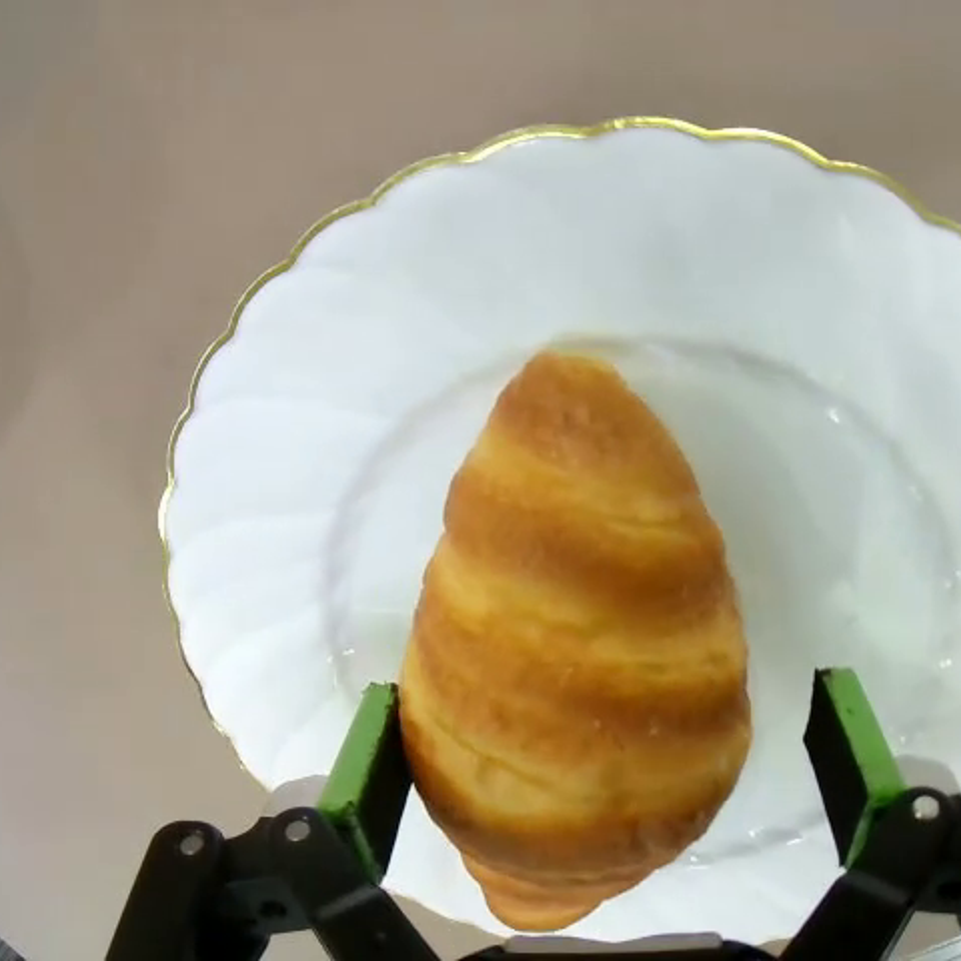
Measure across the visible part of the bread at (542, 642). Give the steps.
Physical size ≈ 6.1 cm
Edge pixels: (401, 677), (735, 596)
Apparent size = √((735 − 401)² + (677 − 596)²) = 344 px
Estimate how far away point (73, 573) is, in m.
0.175
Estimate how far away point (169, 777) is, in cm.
20.6
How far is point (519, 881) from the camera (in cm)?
12.2
